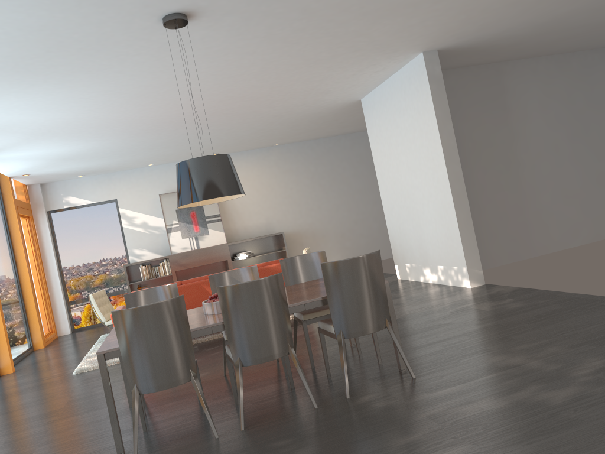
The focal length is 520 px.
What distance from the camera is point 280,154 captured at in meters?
12.2

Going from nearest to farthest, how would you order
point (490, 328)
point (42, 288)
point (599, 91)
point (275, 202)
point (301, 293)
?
point (301, 293) < point (490, 328) < point (599, 91) < point (42, 288) < point (275, 202)

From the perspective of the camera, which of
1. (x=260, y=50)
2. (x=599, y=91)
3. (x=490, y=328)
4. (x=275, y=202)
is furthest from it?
(x=275, y=202)

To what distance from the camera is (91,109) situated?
639cm

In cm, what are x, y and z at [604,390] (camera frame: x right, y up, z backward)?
(172, -96, -298)

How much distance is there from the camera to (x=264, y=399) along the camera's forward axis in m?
4.06

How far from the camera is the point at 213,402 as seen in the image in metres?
4.25

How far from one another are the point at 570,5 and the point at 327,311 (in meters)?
4.67

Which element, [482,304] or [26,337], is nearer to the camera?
[482,304]

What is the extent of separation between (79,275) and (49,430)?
715 centimetres

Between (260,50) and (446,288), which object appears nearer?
(260,50)

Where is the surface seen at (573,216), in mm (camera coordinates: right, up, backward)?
(4417, 104, -8542)

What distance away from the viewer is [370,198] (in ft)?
41.7

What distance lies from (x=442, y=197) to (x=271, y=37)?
325cm

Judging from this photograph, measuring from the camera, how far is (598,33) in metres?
7.82

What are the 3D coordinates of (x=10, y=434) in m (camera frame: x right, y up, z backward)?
(-2.51, -1.83, -4.51)

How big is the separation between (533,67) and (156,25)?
256 inches

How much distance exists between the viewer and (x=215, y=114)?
7922 millimetres

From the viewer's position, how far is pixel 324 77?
712cm

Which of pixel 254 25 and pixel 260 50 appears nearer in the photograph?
pixel 254 25

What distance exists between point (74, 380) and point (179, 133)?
4272 mm

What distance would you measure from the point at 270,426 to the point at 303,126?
765 centimetres

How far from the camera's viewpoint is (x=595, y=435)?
2508 millimetres
